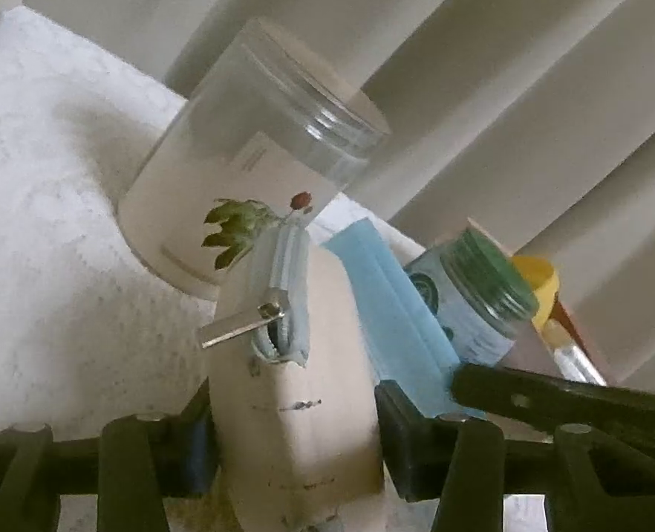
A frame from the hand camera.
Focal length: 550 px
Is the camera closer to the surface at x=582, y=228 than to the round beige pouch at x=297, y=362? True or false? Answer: False
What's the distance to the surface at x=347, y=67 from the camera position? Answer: 405 millimetres
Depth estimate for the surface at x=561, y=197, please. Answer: 563 millimetres
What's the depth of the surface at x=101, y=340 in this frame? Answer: 182 millimetres
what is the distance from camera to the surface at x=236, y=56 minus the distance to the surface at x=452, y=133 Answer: -269 millimetres
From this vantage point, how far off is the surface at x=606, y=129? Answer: 509 millimetres
